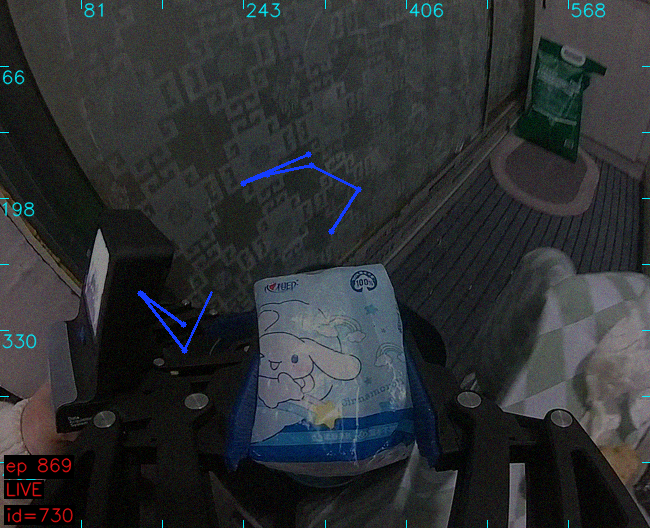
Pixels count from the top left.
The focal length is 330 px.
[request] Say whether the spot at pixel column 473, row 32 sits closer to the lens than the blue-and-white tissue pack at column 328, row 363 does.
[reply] no
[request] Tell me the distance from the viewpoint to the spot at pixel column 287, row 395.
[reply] about 9.5 cm
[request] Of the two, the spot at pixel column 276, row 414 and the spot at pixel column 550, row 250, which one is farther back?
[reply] the spot at pixel column 550, row 250
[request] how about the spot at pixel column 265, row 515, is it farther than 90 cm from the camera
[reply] no
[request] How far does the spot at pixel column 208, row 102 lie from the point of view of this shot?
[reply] about 26.8 cm
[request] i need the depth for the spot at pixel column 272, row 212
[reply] about 41.0 cm
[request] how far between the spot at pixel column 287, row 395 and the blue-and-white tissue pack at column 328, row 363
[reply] about 1.7 cm
